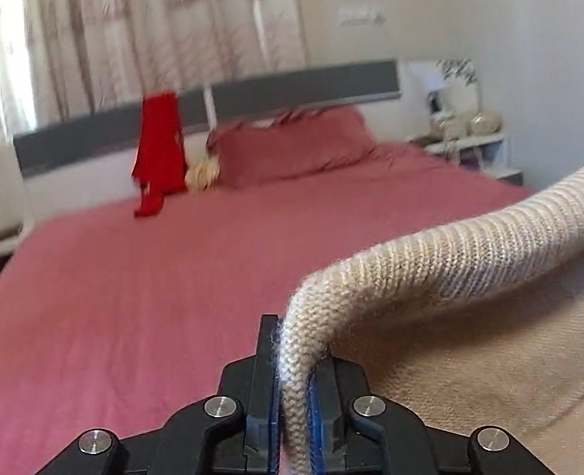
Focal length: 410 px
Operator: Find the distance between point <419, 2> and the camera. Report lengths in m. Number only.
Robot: 1.962
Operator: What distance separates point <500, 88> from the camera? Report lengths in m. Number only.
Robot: 1.980
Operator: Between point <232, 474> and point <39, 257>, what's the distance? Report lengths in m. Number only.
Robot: 1.442
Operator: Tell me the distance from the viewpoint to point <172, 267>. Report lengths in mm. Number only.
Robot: 1002
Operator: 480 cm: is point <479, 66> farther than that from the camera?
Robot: no
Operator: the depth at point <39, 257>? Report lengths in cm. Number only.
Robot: 122.0
